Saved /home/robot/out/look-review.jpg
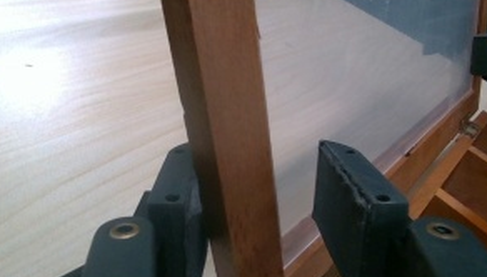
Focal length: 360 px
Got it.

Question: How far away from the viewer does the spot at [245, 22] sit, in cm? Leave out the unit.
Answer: 7.2

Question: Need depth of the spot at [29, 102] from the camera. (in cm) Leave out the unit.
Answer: 21.2

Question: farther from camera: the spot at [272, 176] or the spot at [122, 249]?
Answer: spot at [272, 176]

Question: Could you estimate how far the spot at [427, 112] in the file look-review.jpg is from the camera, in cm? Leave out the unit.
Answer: 19.4

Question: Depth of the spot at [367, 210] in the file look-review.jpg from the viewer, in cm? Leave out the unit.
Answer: 7.2

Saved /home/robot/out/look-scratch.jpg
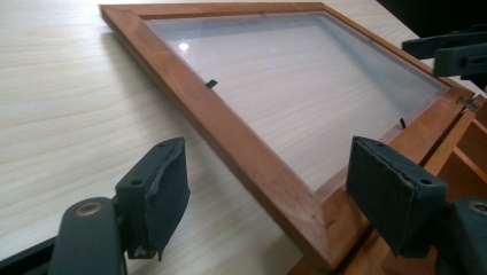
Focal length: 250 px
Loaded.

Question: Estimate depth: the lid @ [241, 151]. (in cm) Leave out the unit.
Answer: 9.8

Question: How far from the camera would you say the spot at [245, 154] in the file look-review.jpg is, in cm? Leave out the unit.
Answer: 7.6

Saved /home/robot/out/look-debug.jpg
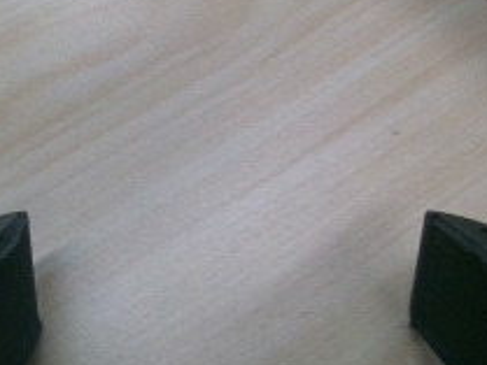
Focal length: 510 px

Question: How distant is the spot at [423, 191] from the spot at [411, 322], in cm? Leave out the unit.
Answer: 3.3

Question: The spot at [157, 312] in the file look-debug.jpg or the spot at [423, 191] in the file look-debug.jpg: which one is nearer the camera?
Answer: spot at [157, 312] in the file look-debug.jpg

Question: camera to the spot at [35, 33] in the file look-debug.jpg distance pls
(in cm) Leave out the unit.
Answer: 13.5

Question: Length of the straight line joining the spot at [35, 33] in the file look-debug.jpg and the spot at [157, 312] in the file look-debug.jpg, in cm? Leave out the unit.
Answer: 8.4

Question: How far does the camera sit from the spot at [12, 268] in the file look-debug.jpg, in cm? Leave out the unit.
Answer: 7.3

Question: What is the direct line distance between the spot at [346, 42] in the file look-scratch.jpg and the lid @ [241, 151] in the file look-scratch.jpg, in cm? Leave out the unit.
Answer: 26.7

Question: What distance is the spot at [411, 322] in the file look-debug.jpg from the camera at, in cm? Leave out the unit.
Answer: 11.2

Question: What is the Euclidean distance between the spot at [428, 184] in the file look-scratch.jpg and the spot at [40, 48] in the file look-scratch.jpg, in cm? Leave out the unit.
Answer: 19.5

